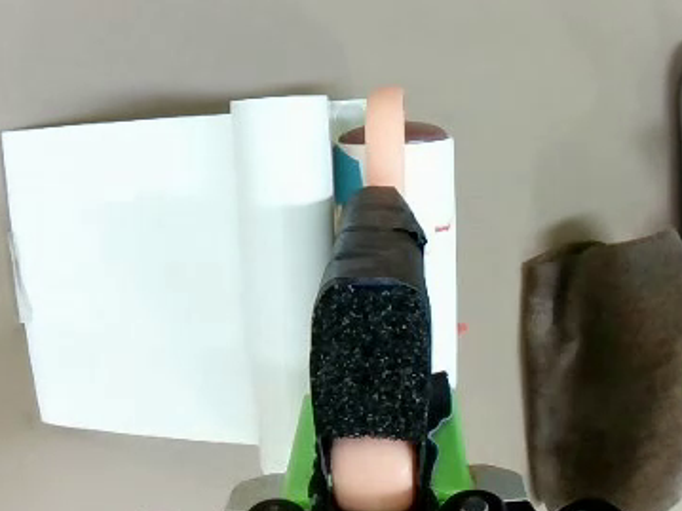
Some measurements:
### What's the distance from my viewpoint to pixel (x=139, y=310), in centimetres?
Approx. 20.5 cm.

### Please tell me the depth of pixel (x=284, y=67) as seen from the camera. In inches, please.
Approx. 10.4 in.

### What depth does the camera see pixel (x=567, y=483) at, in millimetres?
Approx. 392 mm.

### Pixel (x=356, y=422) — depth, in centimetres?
Approx. 10.4 cm.

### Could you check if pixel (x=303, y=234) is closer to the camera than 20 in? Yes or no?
Yes.

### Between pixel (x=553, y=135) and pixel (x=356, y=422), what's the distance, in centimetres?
Approx. 30.3 cm.

